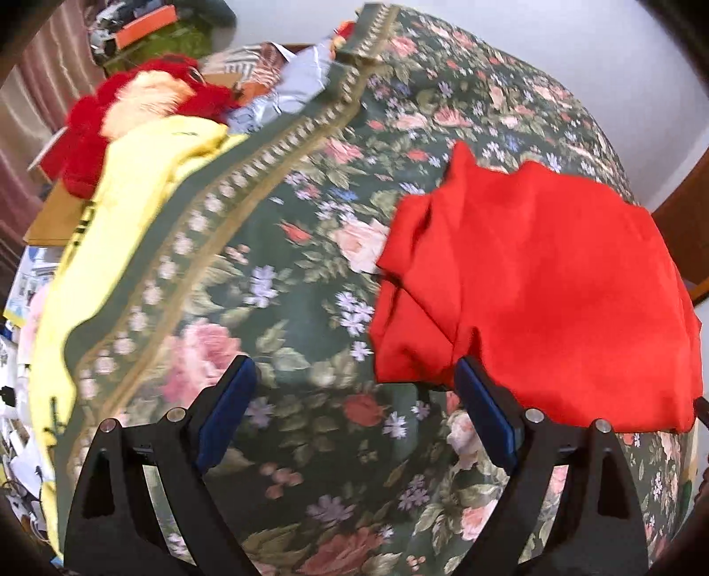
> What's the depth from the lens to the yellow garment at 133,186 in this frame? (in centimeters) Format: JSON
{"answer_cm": 15.9}
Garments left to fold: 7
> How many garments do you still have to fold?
7 garments
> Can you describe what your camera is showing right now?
A red cloth lies on a dark green floral cover in front of my gripper's jaws, with a yellow cloth and assorted clutter along the left side.
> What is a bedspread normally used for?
It is normally used to cover a bed.
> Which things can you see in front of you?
I can see a floral cover, a red cloth, a yellow cloth, a fluffy red item with a peach patch, some clutter and my gripper's jaws.
